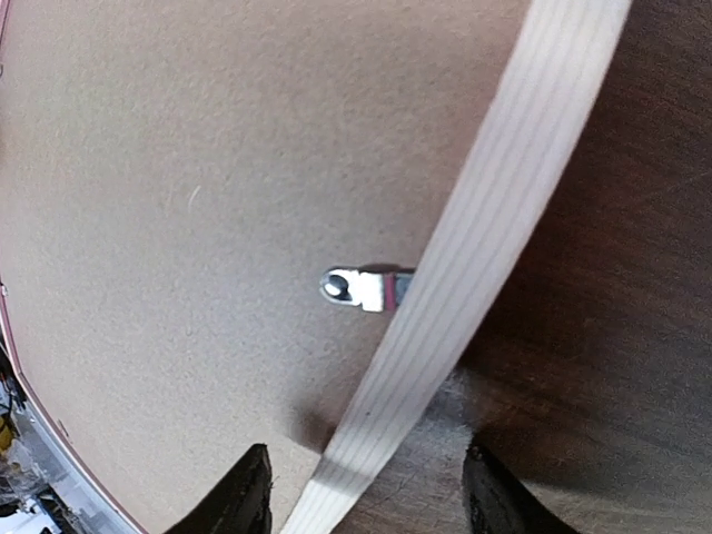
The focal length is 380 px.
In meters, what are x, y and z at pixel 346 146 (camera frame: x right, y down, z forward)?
(-0.003, -0.026, 0.081)

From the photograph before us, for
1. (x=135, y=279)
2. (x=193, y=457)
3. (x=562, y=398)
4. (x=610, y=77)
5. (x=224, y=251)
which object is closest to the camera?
(x=610, y=77)

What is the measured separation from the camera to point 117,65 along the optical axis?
0.104 meters

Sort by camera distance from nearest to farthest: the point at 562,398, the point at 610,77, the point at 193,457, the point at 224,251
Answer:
1. the point at 610,77
2. the point at 562,398
3. the point at 224,251
4. the point at 193,457

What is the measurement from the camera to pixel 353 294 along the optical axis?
0.292ft

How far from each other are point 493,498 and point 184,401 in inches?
4.73

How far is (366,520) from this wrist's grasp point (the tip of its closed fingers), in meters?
0.043

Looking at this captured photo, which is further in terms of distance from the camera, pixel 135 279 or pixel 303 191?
pixel 135 279

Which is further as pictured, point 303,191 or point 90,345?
point 90,345

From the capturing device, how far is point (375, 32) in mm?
71

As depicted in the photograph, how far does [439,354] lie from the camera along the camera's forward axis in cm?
8.5

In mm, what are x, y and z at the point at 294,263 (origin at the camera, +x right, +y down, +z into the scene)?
(-17, 0, 94)

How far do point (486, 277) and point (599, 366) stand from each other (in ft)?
0.112

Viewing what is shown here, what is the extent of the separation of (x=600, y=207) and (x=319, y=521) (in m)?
0.137

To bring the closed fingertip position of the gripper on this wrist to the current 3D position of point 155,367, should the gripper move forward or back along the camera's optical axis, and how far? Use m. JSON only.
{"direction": "forward", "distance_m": 0.045}

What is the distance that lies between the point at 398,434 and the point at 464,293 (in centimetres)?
4.5

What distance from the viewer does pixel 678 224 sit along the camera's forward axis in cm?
5.7

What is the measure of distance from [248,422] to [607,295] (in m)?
0.115

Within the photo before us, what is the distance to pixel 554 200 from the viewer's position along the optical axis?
6.7cm

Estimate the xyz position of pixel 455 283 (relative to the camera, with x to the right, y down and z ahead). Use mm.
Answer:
(20, 4, 79)

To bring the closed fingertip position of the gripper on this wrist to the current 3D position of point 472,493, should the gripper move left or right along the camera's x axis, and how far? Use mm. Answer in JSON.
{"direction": "right", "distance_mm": 27}

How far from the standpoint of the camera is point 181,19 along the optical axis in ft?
0.290

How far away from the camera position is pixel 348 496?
4.32 inches

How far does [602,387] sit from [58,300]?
0.837 ft

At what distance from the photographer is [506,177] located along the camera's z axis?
0.227 feet

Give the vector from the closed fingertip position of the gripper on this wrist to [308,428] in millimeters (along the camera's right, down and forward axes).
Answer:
(-18, -4, 15)

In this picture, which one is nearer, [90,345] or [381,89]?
[381,89]
